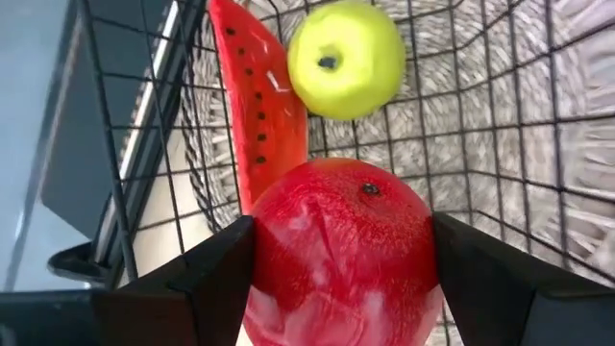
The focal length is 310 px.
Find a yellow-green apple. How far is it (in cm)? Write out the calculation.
Position in the image: (347, 59)
Endpoints: (290, 78), (401, 41)
Apparent span = √((401 − 290)² + (78 − 41)²) = 117 px
True span ≈ 7.1 cm
Distance from the camera = focal length × true span / apparent span = 310 × 7.1 / 117 = 18.8 cm
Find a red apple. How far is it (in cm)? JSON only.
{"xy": [338, 252], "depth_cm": 9.1}
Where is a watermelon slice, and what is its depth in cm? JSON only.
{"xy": [257, 106], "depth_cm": 20.7}
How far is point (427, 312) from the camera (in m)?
0.096
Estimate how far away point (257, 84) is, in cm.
21.0
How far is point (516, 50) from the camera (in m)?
0.208
